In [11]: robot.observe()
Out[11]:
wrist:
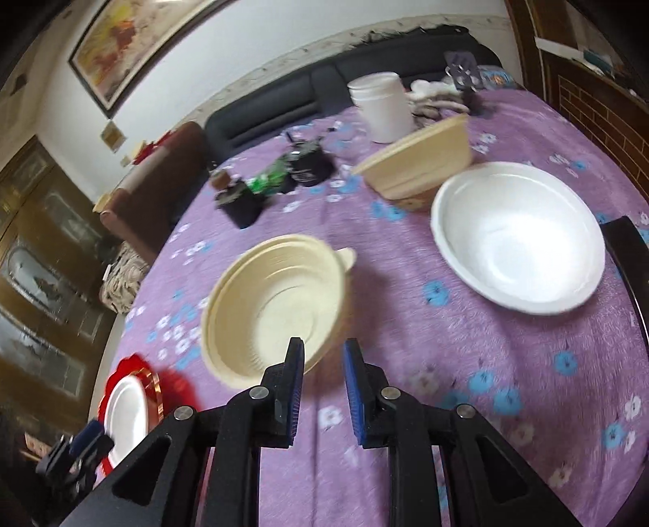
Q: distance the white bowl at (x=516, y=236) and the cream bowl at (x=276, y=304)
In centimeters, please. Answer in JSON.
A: {"value_cm": 25.1}
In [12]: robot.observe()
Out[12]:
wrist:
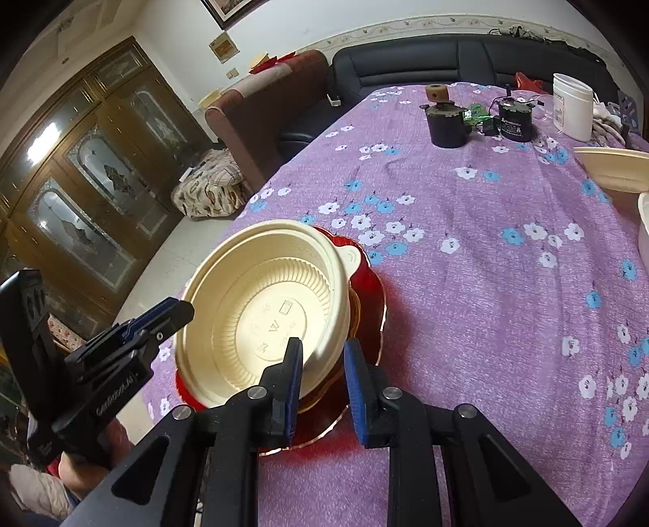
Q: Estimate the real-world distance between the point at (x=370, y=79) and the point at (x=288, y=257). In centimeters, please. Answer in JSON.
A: {"value_cm": 152.3}
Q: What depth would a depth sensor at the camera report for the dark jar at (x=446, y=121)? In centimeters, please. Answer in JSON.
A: {"value_cm": 26.3}
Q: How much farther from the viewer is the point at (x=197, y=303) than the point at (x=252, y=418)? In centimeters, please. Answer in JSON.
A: {"value_cm": 12.8}
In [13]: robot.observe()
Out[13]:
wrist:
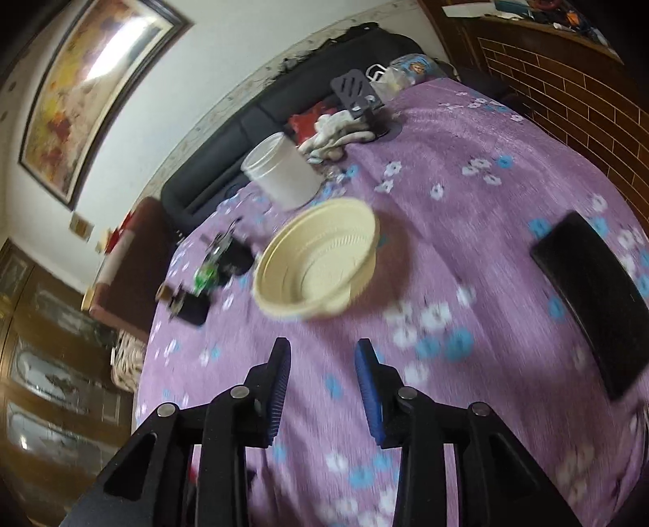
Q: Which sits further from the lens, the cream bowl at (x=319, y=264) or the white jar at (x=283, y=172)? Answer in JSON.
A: {"value": "white jar"}
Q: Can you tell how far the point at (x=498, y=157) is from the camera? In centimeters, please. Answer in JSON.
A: {"value_cm": 20.7}
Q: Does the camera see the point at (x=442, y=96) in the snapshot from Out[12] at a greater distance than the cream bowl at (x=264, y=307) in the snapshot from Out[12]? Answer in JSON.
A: {"value": true}
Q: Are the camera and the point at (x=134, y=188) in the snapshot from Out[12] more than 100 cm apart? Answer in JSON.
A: {"value": true}
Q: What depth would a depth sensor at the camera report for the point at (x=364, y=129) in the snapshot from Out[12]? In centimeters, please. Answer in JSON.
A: {"value_cm": 40.8}
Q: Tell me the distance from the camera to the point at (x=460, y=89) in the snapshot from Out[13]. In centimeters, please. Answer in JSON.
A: {"value_cm": 29.3}
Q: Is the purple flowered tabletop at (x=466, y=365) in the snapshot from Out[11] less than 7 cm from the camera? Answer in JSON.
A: {"value": false}
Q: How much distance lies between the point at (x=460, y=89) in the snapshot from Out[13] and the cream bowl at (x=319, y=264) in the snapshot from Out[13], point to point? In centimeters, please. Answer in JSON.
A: {"value_cm": 40.8}
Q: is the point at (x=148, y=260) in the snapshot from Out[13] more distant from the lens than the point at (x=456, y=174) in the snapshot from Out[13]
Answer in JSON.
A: {"value": true}
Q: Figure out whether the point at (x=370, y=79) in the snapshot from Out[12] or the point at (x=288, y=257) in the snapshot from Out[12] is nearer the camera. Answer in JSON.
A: {"value": "point at (x=288, y=257) in the snapshot from Out[12]"}
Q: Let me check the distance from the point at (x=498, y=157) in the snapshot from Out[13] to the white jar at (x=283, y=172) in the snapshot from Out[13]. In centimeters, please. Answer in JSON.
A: {"value_cm": 29.0}
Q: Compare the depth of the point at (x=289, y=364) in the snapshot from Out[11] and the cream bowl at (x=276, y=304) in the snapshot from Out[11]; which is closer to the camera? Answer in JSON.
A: {"value": "point at (x=289, y=364) in the snapshot from Out[11]"}
